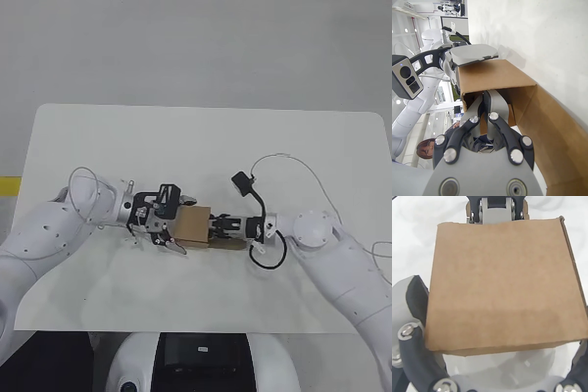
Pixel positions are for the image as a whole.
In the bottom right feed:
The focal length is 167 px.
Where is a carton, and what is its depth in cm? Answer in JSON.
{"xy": [504, 269], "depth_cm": 9.3}
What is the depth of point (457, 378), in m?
0.064
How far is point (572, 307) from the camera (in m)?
0.082
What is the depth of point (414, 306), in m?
0.087
